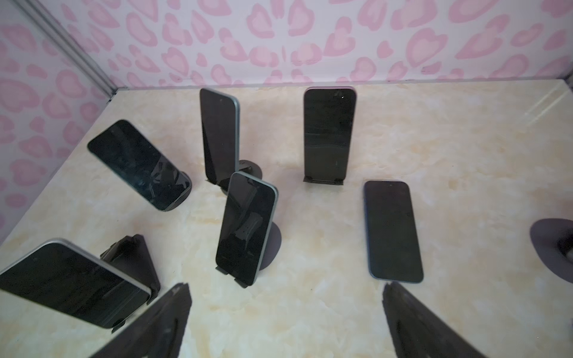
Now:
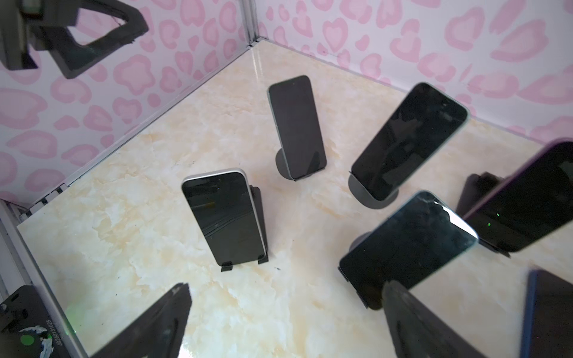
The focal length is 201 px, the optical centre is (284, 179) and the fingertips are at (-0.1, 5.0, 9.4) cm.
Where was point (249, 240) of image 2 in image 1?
[132, 290]
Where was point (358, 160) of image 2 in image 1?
[206, 167]
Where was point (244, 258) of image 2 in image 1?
[133, 308]
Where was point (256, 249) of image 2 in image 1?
[141, 294]
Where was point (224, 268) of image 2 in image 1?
[116, 327]
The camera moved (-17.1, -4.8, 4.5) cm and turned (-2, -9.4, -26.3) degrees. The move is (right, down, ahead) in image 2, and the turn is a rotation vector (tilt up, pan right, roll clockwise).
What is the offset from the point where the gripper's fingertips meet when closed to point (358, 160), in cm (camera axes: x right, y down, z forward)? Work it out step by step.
Same point in image 1: (206, 167)
Lens distortion: small
Without the rotation = (206, 167) rotated by (2, 9.4, 26.3) degrees = (255, 136)
Parallax in x = 255 - 358 = -103 px
Pixels from centre = 255 - 284 = -29 px
Depth = (focal length × move right - pixels from centre × move ahead) / parallax = (201 × (-17.1) - (-29) × 4.5) / (-103) = (-3437.1 - (-130.5)) / (-103) = -3306.6 / (-103) = 32.1 cm
Right of the camera = (x - centre x) × depth / focal length = (358 - 284) × 32.1 / 201 = 11.8 cm
Down from the camera = (y - centre y) × depth / focal length = (160 - 179) × 32.1 / 201 = -3.0 cm
Offset = (right, down, depth) - fingertips = (11.8, -3.0, 32.1) - (-0.1, 5.0, 9.4) = (11.9, -8.0, 22.7) cm
Between the fingers? no
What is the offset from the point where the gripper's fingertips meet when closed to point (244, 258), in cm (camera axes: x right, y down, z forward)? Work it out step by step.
Same point in image 1: (133, 308)
Lens distortion: small
Without the rotation = (133, 308) rotated by (2, 9.4, 26.3) degrees = (147, 222)
Parallax in x = 147 - 244 = -97 px
Pixels from centre = 147 - 284 = -137 px
Depth = (focal length × move right - pixels from centre × move ahead) / parallax = (201 × (-17.1) - (-137) × 4.5) / (-97) = (-3437.1 - (-616.5)) / (-97) = -2820.6 / (-97) = 29.1 cm
Right of the camera ≈ -5.9 cm
Down from the camera ≈ 10.8 cm
Offset = (right, down, depth) - fingertips = (-5.9, 10.8, 29.1) - (-0.1, 5.0, 9.4) = (-5.8, 5.8, 19.7) cm
Between the fingers? no
